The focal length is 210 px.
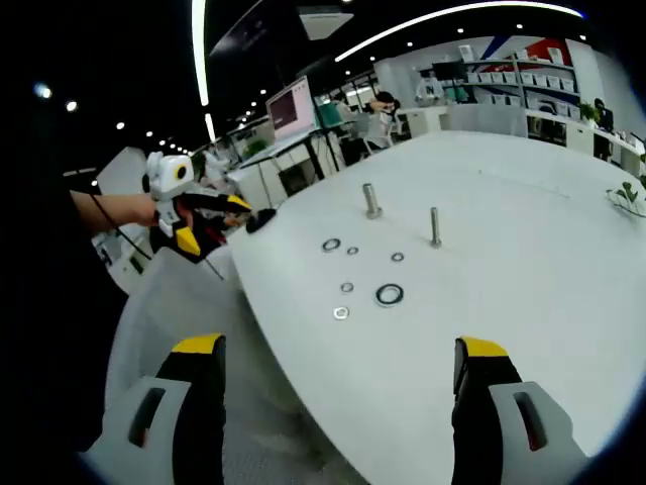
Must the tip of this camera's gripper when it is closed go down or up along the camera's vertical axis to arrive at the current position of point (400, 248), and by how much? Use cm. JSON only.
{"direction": "up", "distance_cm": 6.1}

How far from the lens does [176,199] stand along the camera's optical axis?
0.318m

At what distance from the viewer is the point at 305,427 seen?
154 mm

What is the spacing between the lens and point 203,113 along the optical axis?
11.231ft

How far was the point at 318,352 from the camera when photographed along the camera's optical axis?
0.711ft

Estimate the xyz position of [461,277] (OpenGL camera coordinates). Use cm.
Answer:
(16.1, -3.7, -22.8)

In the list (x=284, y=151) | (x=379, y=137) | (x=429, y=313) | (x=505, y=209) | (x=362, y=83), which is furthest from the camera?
(x=362, y=83)

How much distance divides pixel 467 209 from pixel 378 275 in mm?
220

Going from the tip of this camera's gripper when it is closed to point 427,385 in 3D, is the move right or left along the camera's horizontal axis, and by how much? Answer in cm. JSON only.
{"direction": "right", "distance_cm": 8.2}

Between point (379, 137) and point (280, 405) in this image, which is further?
point (379, 137)

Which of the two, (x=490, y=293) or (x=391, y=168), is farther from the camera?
(x=391, y=168)

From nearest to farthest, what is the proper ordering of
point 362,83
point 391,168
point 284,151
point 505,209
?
point 505,209, point 391,168, point 284,151, point 362,83

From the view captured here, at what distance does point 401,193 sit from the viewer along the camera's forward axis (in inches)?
18.18

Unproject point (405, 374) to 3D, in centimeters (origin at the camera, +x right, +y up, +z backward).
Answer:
(6.9, -11.7, -16.5)

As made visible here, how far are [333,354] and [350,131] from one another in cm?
275.9

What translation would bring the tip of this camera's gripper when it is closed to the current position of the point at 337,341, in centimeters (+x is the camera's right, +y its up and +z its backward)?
(0.4, -4.2, -9.6)

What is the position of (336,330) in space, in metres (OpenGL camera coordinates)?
(0.007, -0.096, -0.234)

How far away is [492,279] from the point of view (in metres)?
0.205

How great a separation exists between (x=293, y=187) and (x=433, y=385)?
285.6 cm

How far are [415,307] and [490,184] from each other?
14.63 inches

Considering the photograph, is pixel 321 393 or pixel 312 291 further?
pixel 312 291

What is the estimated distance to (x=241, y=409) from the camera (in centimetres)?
15.9

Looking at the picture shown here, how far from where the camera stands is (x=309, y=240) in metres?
0.422

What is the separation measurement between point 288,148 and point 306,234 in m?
0.444

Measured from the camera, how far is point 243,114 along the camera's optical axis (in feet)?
12.926

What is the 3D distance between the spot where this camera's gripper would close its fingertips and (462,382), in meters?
0.080

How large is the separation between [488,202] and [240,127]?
5.039 m
